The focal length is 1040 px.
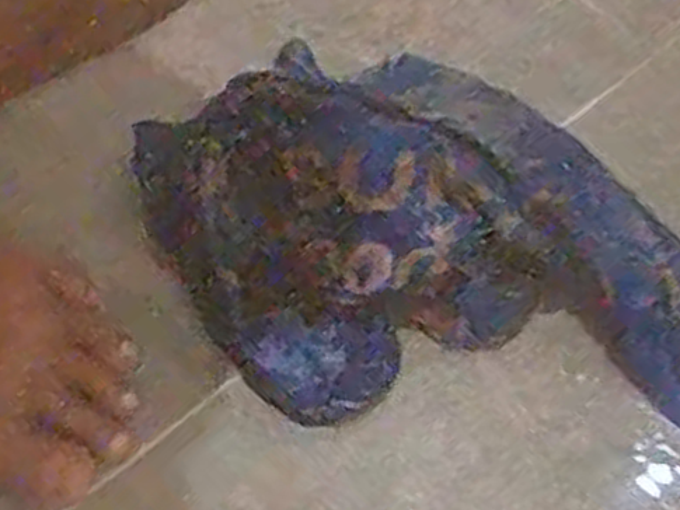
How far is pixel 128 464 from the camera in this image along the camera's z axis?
48.6 centimetres

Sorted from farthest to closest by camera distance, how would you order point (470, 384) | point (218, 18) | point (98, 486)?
point (218, 18) → point (470, 384) → point (98, 486)

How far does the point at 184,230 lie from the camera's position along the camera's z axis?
1.712 feet

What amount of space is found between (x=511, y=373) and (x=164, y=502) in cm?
18.5

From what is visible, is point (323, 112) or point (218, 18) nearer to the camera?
point (323, 112)

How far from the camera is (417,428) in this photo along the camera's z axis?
0.52 meters

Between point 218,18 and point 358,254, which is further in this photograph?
point 218,18

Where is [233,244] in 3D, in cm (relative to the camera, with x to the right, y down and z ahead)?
(-5.4, -0.5, 51.2)

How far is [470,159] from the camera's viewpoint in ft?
1.66

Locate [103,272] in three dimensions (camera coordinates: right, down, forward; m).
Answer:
(-0.123, 0.009, 0.527)

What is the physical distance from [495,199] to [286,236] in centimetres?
10.0

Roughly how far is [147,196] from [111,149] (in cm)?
3.3

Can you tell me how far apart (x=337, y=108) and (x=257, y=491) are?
0.19 m

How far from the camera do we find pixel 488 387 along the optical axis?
529mm

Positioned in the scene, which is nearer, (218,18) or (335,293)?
(335,293)

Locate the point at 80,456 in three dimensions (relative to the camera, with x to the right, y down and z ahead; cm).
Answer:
(-12.4, 9.6, 48.0)

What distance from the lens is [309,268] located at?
0.50 metres

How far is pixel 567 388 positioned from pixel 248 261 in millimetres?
173

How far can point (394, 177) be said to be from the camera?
1.607ft

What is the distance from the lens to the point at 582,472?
0.51 metres

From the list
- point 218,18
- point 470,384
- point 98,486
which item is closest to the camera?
point 98,486

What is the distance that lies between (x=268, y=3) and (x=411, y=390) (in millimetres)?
260

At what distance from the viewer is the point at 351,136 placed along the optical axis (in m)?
0.51
